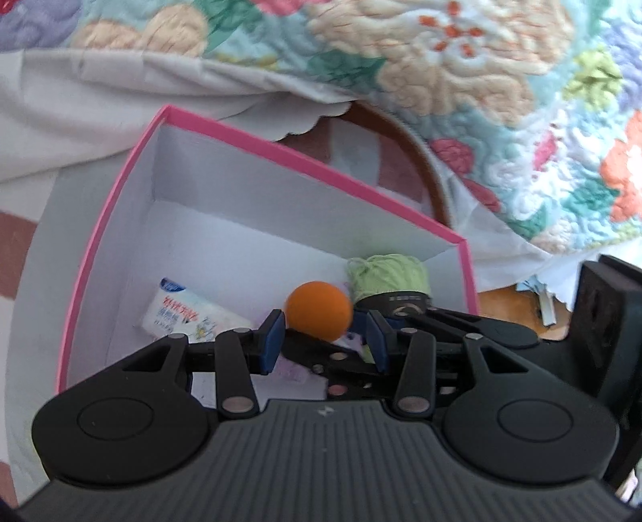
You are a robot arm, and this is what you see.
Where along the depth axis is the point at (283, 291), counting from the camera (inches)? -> Estimated at 10.5 in.
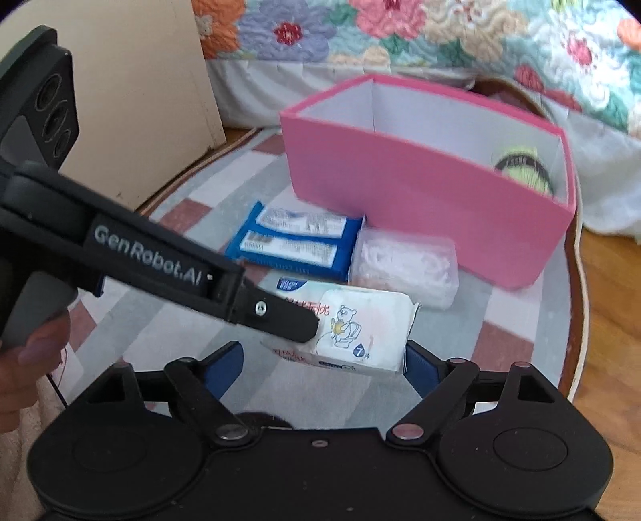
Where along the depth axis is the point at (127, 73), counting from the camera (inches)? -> Estimated at 10.7 in.
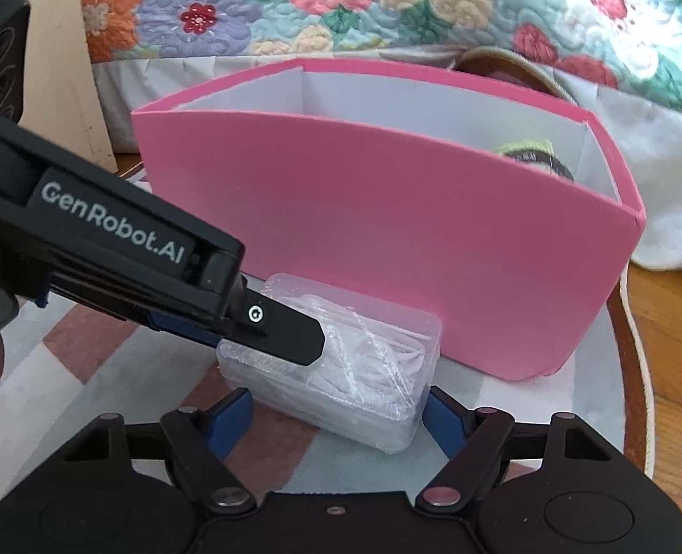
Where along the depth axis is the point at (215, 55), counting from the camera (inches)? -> Estimated at 14.4 in.
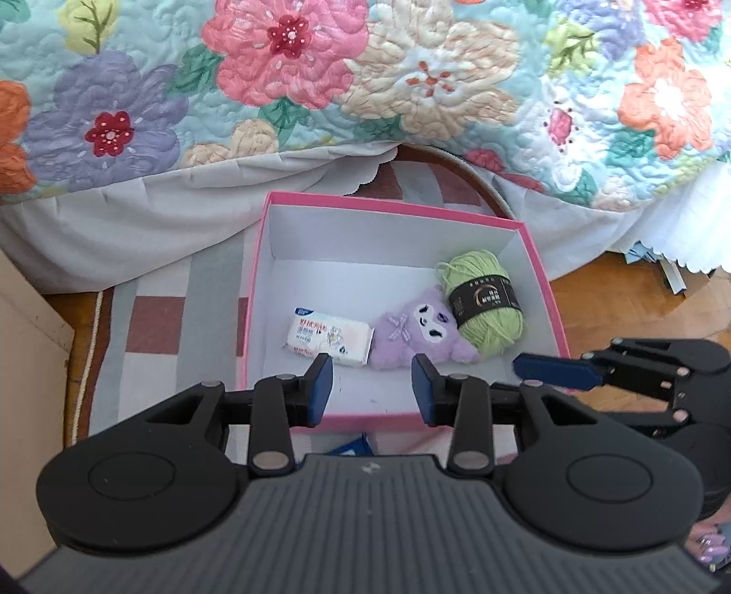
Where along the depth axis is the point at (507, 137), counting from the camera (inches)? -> Estimated at 11.4 in.
